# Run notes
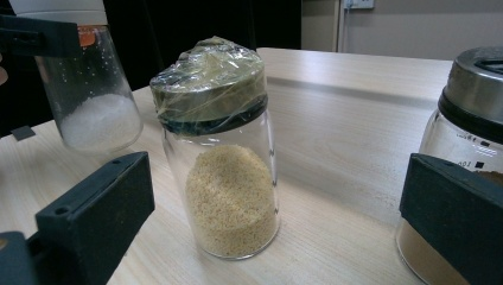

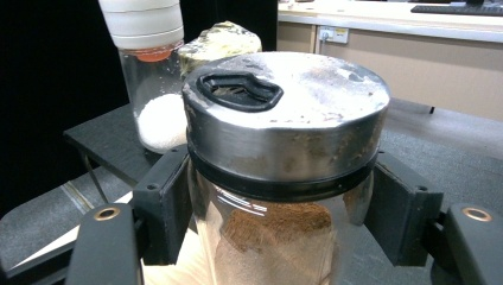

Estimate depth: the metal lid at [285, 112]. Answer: about 1.9 in
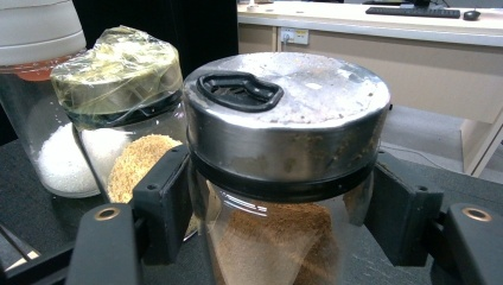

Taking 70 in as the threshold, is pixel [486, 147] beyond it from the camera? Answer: no
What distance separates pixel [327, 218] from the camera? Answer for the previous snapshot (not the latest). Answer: about 2.3 in
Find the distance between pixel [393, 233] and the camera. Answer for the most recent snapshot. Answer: about 2.9 in
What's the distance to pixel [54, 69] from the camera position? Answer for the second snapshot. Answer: about 39.7 in
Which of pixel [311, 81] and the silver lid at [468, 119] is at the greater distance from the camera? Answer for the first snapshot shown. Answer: pixel [311, 81]
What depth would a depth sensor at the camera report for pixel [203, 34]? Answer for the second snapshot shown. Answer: about 6.8 in
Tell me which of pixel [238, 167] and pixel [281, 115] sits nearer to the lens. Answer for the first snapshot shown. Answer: pixel [238, 167]
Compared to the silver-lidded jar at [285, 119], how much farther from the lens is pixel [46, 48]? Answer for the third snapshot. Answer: about 3.7 in
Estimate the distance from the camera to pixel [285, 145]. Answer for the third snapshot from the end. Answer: about 10.3 in
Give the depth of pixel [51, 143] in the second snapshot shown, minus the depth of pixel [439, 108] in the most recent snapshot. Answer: -8.1 in
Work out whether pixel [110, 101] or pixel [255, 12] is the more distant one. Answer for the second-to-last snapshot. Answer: pixel [255, 12]
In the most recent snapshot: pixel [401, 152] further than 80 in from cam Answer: no
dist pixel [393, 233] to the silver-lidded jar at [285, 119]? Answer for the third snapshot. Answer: about 2.1 in
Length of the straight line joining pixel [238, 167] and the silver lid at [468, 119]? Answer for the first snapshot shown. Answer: about 3.6 in
